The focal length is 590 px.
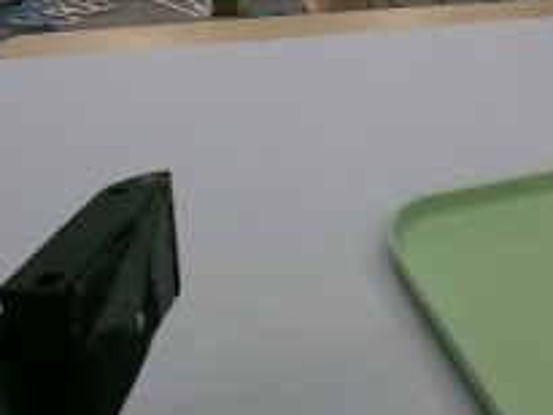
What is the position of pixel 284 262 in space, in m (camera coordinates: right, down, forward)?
(0.005, 0.027, 0.293)

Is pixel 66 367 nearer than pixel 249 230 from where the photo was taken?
Yes

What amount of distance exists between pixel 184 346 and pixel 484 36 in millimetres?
391

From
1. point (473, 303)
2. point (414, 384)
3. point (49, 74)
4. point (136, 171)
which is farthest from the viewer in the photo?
point (49, 74)

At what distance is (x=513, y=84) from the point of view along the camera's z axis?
43.2cm

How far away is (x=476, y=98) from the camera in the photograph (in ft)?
1.367

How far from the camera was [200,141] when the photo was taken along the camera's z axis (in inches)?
14.56

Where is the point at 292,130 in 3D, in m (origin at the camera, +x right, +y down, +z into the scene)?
(0.011, -0.050, 0.382)

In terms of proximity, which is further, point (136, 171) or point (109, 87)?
point (109, 87)

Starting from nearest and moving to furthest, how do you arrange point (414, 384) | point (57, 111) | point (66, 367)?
point (66, 367) < point (414, 384) < point (57, 111)

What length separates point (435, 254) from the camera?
293 millimetres

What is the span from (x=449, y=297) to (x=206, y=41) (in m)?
0.332

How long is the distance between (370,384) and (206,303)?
0.268 ft

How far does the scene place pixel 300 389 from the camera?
24.1 centimetres

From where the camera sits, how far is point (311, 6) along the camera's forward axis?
237.9cm

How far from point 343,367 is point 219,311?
61 mm

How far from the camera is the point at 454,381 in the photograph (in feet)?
0.799

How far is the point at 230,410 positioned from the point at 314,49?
1.047ft

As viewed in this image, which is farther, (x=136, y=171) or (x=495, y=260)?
(x=136, y=171)

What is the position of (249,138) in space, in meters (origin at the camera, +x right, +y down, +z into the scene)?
(-0.016, -0.044, 0.375)

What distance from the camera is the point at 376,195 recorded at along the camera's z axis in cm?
33.5

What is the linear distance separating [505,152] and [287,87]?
0.526 ft

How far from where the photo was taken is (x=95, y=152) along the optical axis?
35.8 cm
